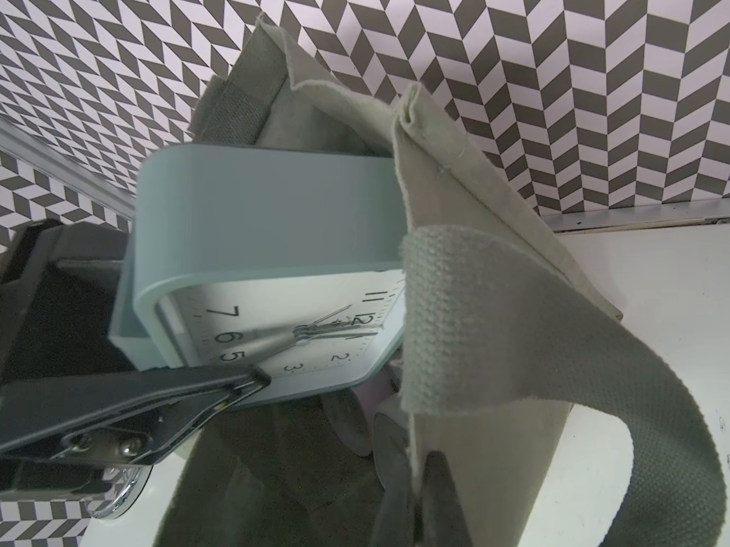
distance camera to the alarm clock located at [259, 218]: 11 cm
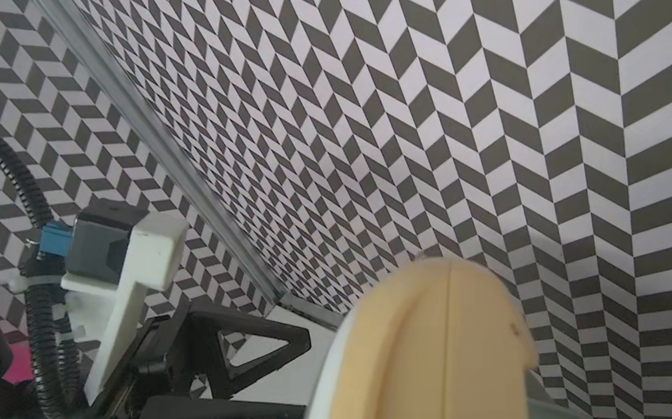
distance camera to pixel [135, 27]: 51 cm
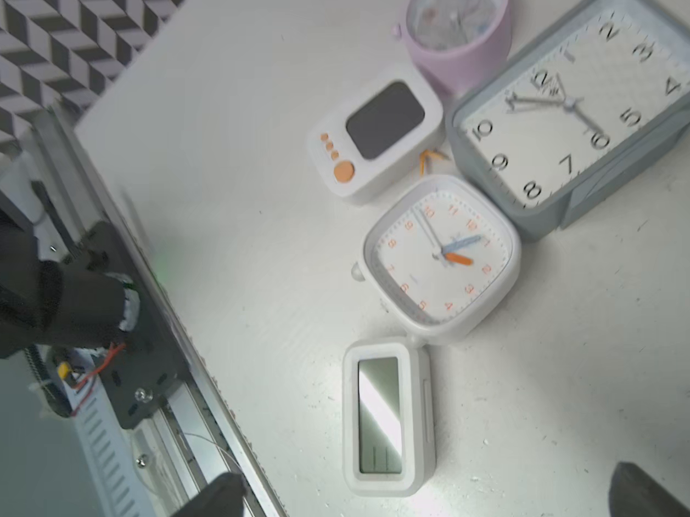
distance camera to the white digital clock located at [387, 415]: 23 cm
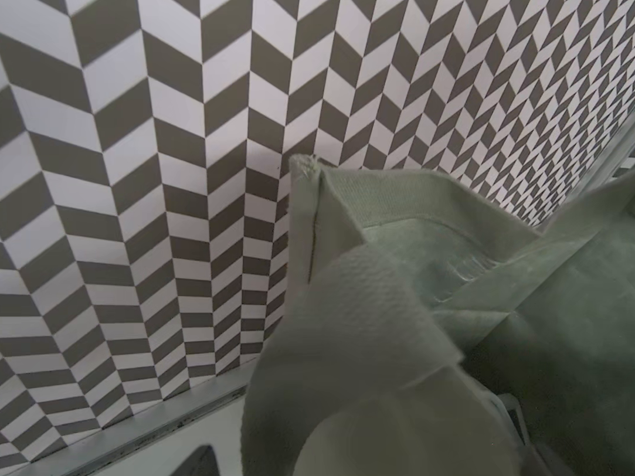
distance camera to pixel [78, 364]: 30 cm
